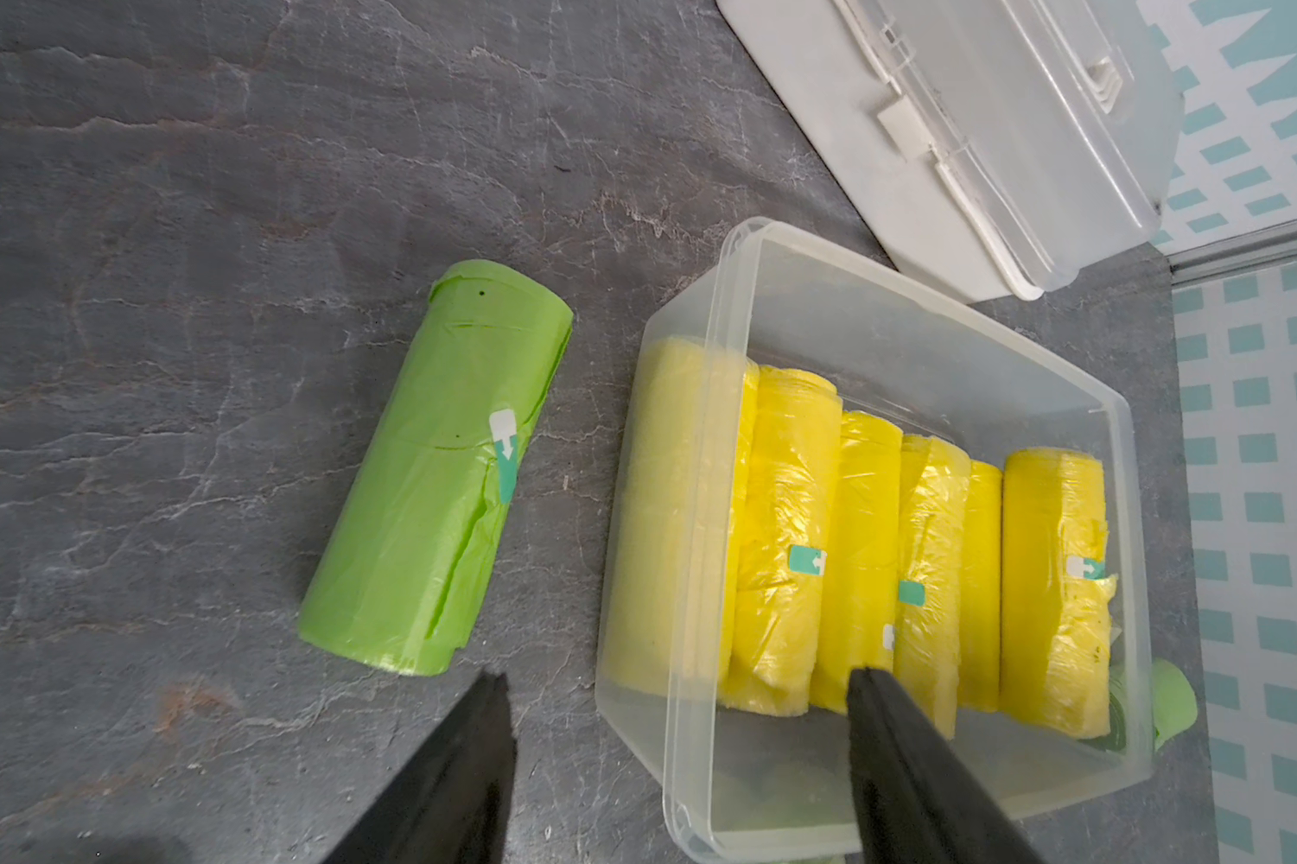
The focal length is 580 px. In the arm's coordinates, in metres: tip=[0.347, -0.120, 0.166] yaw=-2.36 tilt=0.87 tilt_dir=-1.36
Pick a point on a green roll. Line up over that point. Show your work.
Green roll: pixel (403, 575)
Going straight down, the gripper lands at: (484, 619)
Error right in the image ≈ -0.027 m
Error up in the image ≈ 0.014 m
Image right, in the arm's axes = (cos(yaw), sin(yaw)) = (cos(-2.36), sin(-2.36)) = (-0.710, -0.704)
Image up, in the arm's axes = (-sin(yaw), cos(yaw)) = (0.704, -0.710)
Move = error right × image right + error up × image up = -0.027 × (-0.710, -0.704) + 0.014 × (0.704, -0.710) = (0.029, 0.009) m
New position = tip + move = (0.347, -0.120) + (0.029, 0.009) = (0.376, -0.111) m
Length of the move = √(0.029² + 0.009²) = 0.030 m
Lined up to begin with (within 0.02 m)? 0.030 ≥ 0.02, so no
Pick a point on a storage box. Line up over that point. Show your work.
Storage box: pixel (869, 334)
Going straight down, the gripper lands at: (484, 619)
Error right in the image ≈ 0.175 m
Error up in the image ≈ 0.114 m
Image right, in the arm's axes = (cos(yaw), sin(yaw)) = (cos(-2.36), sin(-2.36)) = (-0.710, -0.704)
Image up, in the arm's axes = (-sin(yaw), cos(yaw)) = (0.704, -0.710)
Move = error right × image right + error up × image up = 0.175 × (-0.710, -0.704) + 0.114 × (0.704, -0.710) = (-0.044, -0.204) m
New position = tip + move = (0.347, -0.120) + (-0.044, -0.204) = (0.303, -0.324) m
Length of the move = √((-0.044)² + (-0.204)²) = 0.209 m
Lined up to begin with (within 0.02 m)? 0.209 ≥ 0.02, so no
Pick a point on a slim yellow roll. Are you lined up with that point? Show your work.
Slim yellow roll: pixel (1059, 582)
Going straight down, the gripper lands at: (484, 619)
Error right in the image ≈ 0.289 m
Error up in the image ≈ -0.001 m
Image right, in the arm's axes = (cos(yaw), sin(yaw)) = (cos(-2.36), sin(-2.36)) = (-0.710, -0.704)
Image up, in the arm's axes = (-sin(yaw), cos(yaw)) = (0.704, -0.710)
Move = error right × image right + error up × image up = 0.289 × (-0.710, -0.704) + (-0.001) × (0.704, -0.710) = (-0.206, -0.203) m
New position = tip + move = (0.347, -0.120) + (-0.206, -0.203) = (0.141, -0.323) m
Length of the move = √((-0.206)² + (-0.203)²) = 0.289 m
Lined up (within 0.02 m)? 0.289 ≥ 0.02, so no
